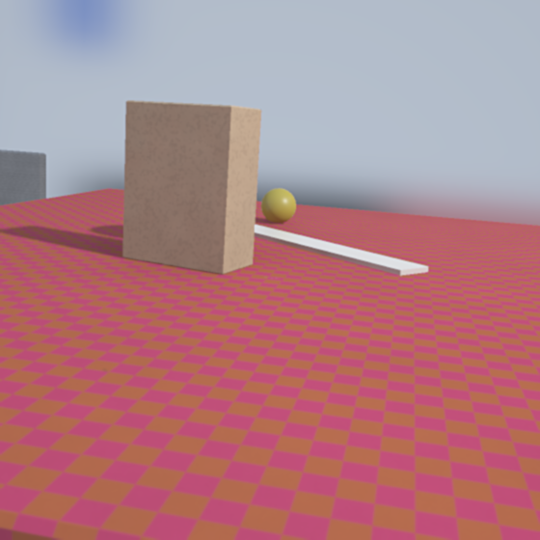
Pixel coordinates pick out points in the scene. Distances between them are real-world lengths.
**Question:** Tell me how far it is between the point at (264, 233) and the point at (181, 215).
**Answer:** 5 inches

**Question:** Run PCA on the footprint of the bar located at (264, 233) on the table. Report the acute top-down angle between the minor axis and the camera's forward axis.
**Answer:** 52°

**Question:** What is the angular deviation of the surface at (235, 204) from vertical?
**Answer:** 0°

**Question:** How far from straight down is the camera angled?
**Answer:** 78°

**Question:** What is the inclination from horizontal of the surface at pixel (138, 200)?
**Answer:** 90°

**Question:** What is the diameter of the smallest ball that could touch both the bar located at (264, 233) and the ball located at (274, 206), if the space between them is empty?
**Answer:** 1 inch

